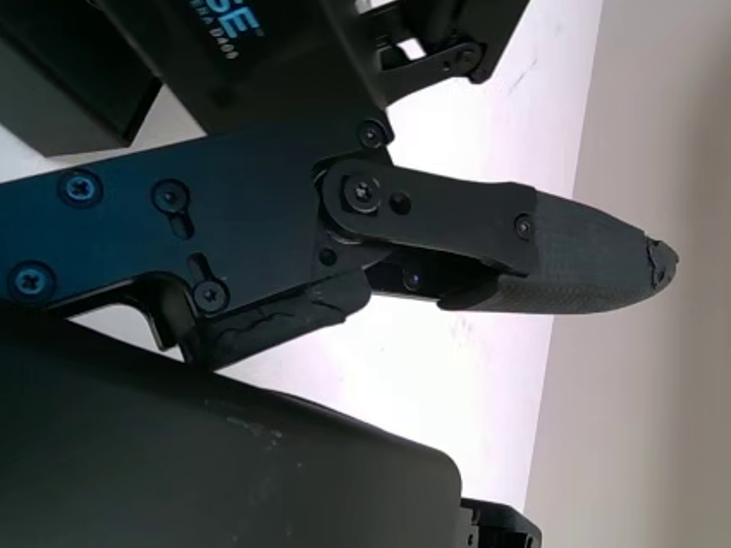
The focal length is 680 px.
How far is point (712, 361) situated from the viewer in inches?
28.34

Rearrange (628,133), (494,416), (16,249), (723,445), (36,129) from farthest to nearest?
(628,133) → (723,445) → (494,416) → (36,129) → (16,249)

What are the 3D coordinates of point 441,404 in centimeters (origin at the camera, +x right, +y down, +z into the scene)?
(5.5, 9.4, 48.3)

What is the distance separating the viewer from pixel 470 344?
512 mm

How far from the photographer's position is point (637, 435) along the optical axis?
73.5 centimetres

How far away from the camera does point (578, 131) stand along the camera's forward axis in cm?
64.4

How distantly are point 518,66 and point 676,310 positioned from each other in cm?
39.2

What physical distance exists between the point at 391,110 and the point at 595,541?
570 mm

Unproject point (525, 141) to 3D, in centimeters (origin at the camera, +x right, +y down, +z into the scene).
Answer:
(12.8, -10.6, 53.7)

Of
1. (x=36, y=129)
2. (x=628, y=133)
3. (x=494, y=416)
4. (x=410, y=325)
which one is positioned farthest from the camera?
(x=628, y=133)

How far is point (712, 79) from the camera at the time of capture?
0.815 metres

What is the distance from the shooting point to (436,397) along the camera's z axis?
478mm

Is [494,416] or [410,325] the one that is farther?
[494,416]

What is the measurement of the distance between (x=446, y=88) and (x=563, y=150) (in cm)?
23.1

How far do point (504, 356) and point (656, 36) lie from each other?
21.73 inches

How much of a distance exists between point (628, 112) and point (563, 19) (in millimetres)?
306

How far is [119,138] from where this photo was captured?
0.188 metres

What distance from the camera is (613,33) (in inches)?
35.40

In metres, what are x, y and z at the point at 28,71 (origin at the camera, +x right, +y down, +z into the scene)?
(-0.083, -0.050, 0.173)

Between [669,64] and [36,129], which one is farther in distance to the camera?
[669,64]

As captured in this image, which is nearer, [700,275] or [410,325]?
[410,325]

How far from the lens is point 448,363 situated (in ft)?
1.593

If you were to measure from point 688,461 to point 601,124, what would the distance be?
0.433m
